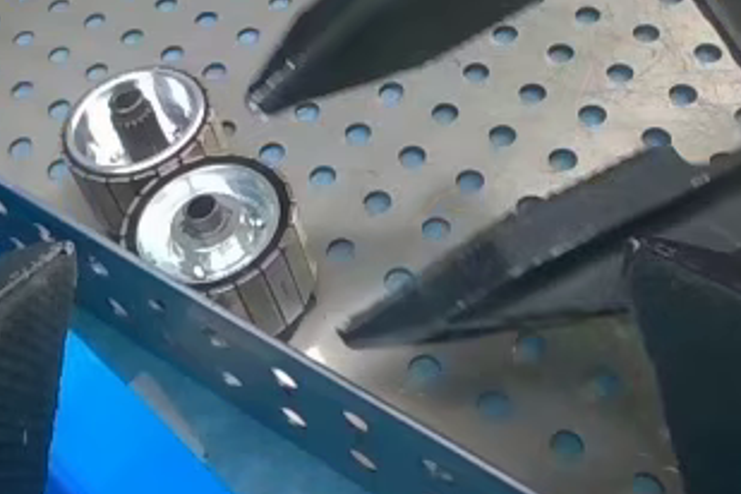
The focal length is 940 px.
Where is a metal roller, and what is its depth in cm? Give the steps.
Pixel: (214, 221)
Opposite edges: (153, 184), (313, 276)
Apparent span = sqrt((313 - 153)**2 + (276 - 184)**2) = 185 px
Physical span ~ 3.7 cm
Depth = focal length * physical span / apparent span = 940 * 3.7 / 185 = 18.8 cm
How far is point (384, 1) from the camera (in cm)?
14.3
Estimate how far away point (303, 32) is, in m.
0.149
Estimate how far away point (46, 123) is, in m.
0.242
